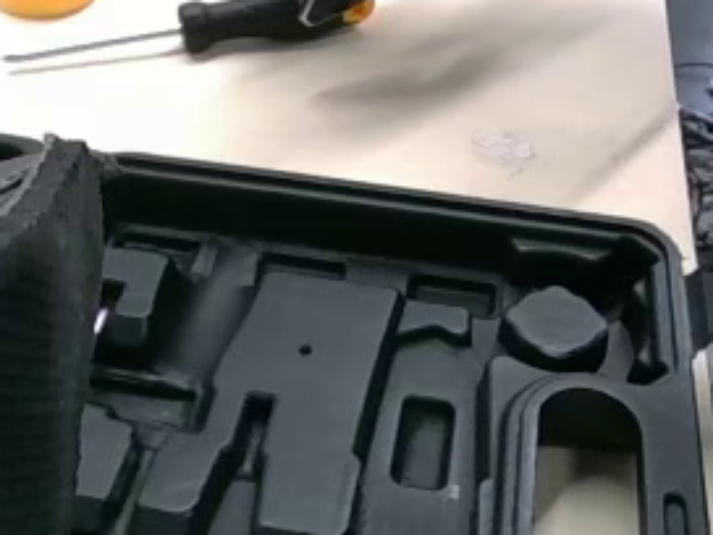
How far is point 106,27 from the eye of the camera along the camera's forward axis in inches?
17.43

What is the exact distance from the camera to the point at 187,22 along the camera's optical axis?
418 mm

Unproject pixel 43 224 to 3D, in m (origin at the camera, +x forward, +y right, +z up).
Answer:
(0.079, -0.024, 0.003)

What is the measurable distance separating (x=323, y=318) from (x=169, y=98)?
16.0 centimetres

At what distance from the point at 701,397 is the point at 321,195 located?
4.88 inches

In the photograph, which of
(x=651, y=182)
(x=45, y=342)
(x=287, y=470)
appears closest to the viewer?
(x=45, y=342)

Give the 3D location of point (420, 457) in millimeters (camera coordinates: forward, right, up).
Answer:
(264, 16, -49)

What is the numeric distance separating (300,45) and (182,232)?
149mm

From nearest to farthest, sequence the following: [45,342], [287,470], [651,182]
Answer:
[45,342]
[287,470]
[651,182]

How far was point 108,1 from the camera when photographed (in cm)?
46.1

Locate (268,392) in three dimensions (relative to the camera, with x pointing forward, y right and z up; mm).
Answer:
(258, -22, -31)

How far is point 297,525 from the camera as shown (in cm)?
22.6

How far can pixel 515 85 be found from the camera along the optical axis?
426 millimetres

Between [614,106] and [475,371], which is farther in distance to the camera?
[614,106]

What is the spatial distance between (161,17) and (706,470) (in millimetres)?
312

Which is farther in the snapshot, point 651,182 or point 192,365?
point 651,182

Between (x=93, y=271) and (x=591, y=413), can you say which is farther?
(x=591, y=413)

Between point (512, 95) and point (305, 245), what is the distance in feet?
0.47

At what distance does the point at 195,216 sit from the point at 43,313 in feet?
0.79

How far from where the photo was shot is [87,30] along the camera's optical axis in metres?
0.44

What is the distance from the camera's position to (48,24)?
1.453 ft

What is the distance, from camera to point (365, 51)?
1.440 feet

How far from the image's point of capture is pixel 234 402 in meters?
0.26
